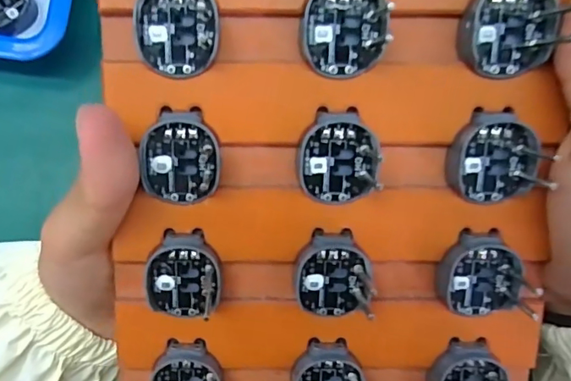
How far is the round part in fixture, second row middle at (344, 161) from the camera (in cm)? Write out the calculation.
Opposite edges: (326, 107), (326, 203)
True size ≈ 3.2 cm
Apparent size = 203 − 107 = 96 px
Focal length ≈ 500 px
Distance = focal length × true size ÷ apparent size = 500 × 3.2 ÷ 96 = 16.7 cm
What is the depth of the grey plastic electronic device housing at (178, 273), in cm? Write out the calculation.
Opposite edges: (195, 229), (194, 317)
True size ≈ 3.0 cm
Apparent size = √((195 − 194)² + (317 − 229)²) = 88 px
Distance = focal length × true size ÷ apparent size = 500 × 3.0 ÷ 88 = 17.0 cm
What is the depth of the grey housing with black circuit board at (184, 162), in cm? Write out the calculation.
Opposite edges: (180, 111), (180, 204)
True size ≈ 3.0 cm
Apparent size = 204 − 111 = 93 px
Distance = focal length × true size ÷ apparent size = 500 × 3.0 ÷ 93 = 16.1 cm
